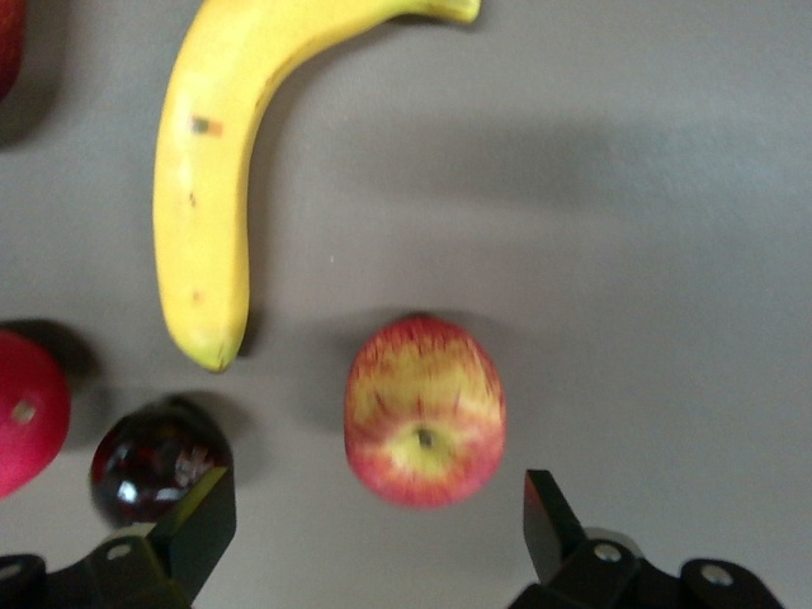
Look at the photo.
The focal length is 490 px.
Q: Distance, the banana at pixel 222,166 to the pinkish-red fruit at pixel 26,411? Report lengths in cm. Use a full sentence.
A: Going straight from the banana to the pinkish-red fruit at pixel 26,411 covers 13.2 cm.
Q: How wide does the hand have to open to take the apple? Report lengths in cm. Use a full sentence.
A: The apple is approximately 6.2 cm in width.
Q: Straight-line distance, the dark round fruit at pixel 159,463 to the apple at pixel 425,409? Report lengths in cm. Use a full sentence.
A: The straight-line distance between the dark round fruit at pixel 159,463 and the apple is 11.8 cm.
